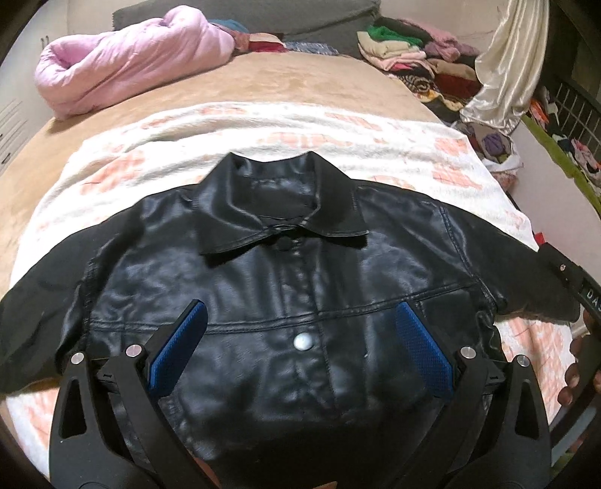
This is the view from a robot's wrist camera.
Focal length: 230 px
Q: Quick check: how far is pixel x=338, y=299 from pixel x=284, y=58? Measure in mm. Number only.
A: 1277
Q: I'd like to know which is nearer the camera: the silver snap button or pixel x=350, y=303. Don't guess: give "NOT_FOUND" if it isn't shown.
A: silver snap button
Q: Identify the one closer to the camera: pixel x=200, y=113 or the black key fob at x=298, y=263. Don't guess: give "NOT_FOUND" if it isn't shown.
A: NOT_FOUND
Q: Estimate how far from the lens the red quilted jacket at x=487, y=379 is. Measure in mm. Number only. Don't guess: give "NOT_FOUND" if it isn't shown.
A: NOT_FOUND
